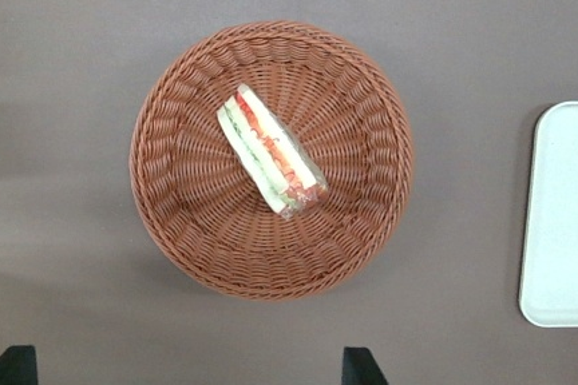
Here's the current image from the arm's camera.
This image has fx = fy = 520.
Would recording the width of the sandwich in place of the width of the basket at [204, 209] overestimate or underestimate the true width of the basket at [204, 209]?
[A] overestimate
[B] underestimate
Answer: B
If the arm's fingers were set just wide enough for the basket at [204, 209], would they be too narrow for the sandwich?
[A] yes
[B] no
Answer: B
